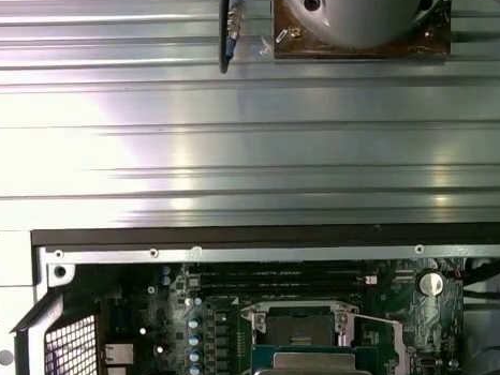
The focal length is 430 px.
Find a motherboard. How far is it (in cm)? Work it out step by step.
Pixel: (195, 329)
Endpoints: (104, 352), (462, 343)
Span in pixels = sqrt((462 - 104)**2 + (352 - 343)**2) = 358 px
Physical span ~ 30.4 cm
Depth = focal length * physical span / span in pixels = 430 * 30.4 / 358 = 36.5 cm
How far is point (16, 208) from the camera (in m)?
0.390
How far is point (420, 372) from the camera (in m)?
0.373
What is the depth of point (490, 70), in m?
0.385
